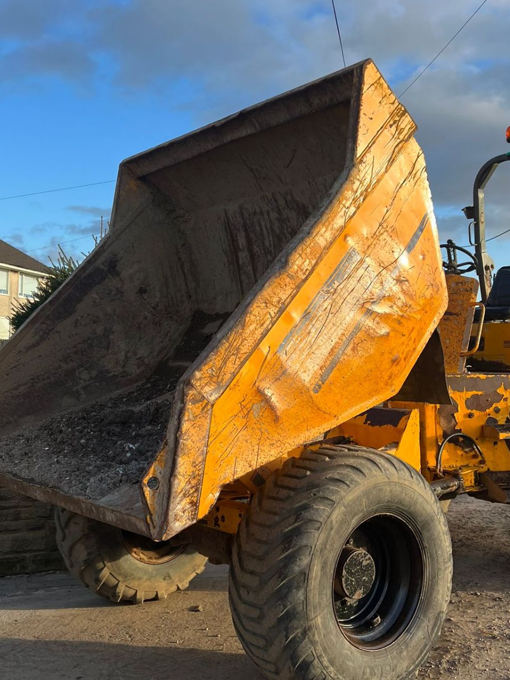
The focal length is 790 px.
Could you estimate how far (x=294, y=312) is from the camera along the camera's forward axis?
11.5 ft

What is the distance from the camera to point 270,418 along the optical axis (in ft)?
11.3

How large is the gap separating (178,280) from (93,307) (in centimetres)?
68

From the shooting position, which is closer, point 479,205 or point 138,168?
point 138,168

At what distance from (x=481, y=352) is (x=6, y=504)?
3.86 metres

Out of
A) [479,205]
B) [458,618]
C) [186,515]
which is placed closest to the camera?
[186,515]

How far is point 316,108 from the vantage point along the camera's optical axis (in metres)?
4.38

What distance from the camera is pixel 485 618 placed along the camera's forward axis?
4925mm

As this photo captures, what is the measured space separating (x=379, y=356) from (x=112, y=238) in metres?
2.37

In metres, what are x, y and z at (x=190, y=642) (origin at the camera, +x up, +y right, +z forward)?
(-1.74, -0.37, 4.70)

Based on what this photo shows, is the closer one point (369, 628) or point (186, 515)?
point (186, 515)

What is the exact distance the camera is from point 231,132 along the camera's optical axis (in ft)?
16.1

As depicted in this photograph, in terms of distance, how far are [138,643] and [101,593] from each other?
633 mm

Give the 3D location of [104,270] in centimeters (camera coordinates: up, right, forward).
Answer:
(48, -102, 537)

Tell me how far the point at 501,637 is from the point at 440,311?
6.31ft

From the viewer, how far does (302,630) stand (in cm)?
338

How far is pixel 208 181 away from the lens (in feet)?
17.6

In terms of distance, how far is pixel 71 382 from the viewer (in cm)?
519

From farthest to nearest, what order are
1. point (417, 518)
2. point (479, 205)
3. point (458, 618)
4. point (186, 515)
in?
point (479, 205) > point (458, 618) > point (417, 518) > point (186, 515)

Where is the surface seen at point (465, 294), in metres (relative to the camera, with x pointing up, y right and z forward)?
(0.30, 1.37, 5.08)

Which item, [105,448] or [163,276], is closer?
[105,448]

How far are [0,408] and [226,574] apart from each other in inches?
97.2

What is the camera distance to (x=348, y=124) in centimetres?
397
